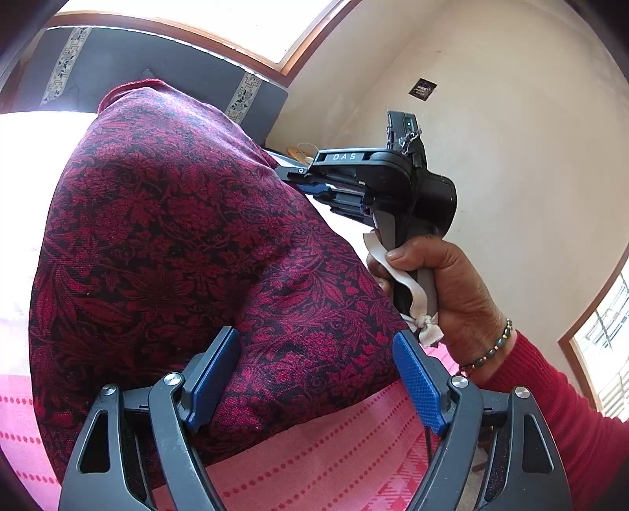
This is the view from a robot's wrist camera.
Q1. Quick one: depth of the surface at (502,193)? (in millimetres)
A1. Its depth is about 1100 millimetres.

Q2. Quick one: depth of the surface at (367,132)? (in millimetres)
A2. Its depth is about 1642 millimetres.

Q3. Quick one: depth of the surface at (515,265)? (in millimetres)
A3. Its depth is about 1083 millimetres.

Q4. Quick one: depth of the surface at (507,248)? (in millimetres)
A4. Its depth is about 1113 millimetres.

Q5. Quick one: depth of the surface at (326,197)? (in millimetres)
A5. Its depth is about 267 millimetres.

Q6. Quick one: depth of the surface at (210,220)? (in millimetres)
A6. Its depth is about 123 millimetres.

